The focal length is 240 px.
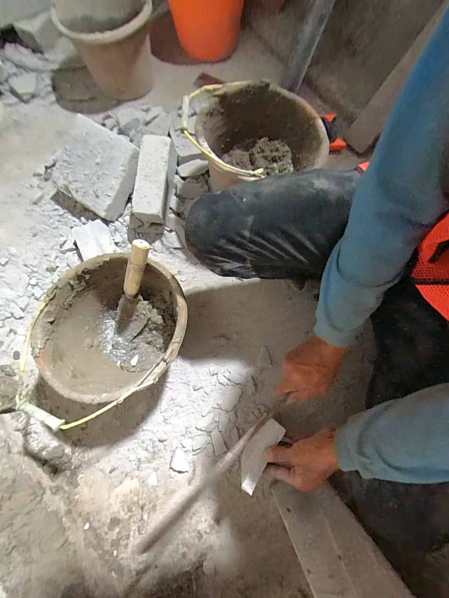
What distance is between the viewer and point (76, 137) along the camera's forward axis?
2.153 feet

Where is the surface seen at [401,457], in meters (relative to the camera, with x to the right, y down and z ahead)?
(0.226, 0.203, 0.312)

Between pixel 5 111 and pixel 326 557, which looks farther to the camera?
pixel 5 111

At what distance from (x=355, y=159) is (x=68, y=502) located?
4.140 ft

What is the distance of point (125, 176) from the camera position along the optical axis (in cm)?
64.1

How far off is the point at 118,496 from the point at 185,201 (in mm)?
737

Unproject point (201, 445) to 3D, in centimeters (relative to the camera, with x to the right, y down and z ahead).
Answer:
(-5.3, 34.4, 57.2)

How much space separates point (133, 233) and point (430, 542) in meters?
0.888

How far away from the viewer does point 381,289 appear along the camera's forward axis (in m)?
0.349

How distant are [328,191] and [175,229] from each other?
443mm

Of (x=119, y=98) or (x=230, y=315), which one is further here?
(x=119, y=98)

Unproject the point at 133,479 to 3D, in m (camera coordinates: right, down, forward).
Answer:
(-0.206, 0.410, 0.553)

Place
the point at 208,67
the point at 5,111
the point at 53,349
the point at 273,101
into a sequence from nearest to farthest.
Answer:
the point at 53,349
the point at 273,101
the point at 5,111
the point at 208,67

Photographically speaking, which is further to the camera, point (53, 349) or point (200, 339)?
point (200, 339)

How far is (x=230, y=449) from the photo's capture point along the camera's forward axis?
0.569m

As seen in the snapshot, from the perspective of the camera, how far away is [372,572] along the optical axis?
342mm

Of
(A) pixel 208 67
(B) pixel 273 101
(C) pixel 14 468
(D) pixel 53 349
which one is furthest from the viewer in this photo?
(A) pixel 208 67

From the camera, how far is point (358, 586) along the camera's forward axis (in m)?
0.331

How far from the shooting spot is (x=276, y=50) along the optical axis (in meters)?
1.100

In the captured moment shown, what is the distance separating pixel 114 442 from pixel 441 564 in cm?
62.8

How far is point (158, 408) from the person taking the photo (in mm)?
588

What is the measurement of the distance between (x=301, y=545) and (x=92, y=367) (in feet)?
1.650

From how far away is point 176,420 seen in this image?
58.1 cm
